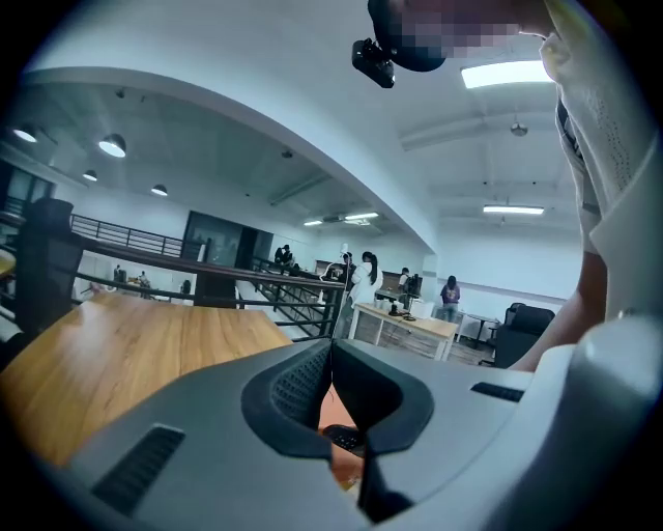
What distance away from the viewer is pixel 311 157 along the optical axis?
4.582 ft

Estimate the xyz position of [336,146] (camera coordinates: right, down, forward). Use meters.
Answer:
(0.032, -1.245, 1.421)

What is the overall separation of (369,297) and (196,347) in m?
2.290

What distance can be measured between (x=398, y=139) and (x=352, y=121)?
1.225 metres

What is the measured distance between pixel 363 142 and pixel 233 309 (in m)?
2.286

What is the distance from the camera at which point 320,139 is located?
128.9 cm

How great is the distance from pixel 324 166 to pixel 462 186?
3162 mm

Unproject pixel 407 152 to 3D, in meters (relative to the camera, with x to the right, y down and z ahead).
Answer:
(1.396, -2.098, 2.406)

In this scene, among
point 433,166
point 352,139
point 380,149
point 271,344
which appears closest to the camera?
point 271,344

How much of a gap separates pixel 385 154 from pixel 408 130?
72.8cm

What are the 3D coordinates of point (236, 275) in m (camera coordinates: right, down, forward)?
(-0.702, 0.077, 1.033)

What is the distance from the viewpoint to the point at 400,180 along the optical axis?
91.28 inches

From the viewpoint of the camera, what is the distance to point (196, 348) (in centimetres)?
44.1

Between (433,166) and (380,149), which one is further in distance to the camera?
(433,166)

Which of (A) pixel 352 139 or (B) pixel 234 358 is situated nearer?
(B) pixel 234 358

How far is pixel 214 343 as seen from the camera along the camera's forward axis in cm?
52.5

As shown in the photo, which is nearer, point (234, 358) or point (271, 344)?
point (234, 358)

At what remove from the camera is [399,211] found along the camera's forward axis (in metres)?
2.303

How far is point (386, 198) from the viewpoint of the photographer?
2.050 metres

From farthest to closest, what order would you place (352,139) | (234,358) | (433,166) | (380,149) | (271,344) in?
(433,166)
(380,149)
(352,139)
(271,344)
(234,358)

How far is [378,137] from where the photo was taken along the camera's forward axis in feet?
6.214

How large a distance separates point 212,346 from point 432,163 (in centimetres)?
384.1

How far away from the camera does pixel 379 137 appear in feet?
6.263
